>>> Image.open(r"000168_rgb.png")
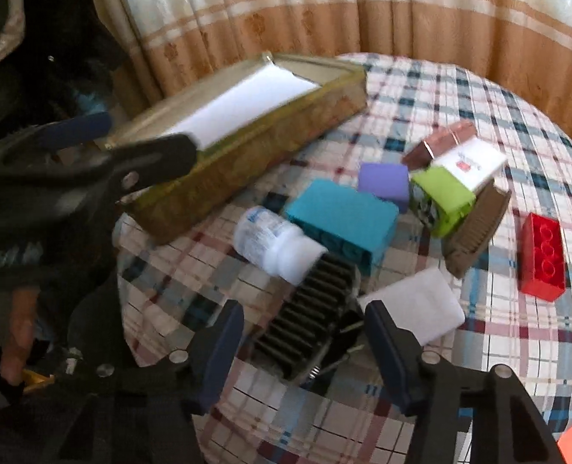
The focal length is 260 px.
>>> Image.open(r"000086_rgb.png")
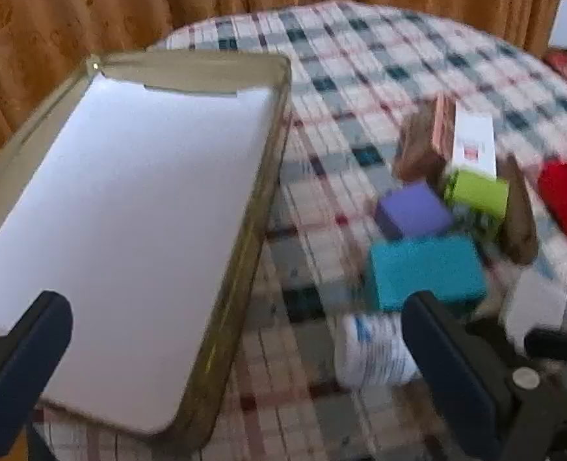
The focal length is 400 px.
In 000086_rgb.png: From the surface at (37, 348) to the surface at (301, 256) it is 0.183 m.
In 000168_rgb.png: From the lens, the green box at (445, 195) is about 0.149 m away.
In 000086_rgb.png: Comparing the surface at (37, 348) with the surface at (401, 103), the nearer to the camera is the surface at (37, 348).
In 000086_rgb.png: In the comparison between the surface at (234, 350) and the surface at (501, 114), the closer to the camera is the surface at (234, 350).
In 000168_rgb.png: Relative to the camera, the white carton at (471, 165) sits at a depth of 0.165 m.
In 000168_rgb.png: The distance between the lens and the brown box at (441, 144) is 0.170 m.
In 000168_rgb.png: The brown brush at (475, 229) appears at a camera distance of 0.147 m.
